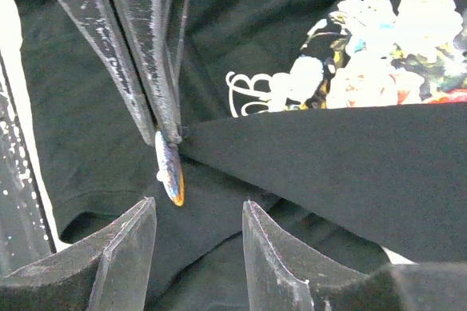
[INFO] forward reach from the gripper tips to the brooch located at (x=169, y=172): 1.2 cm
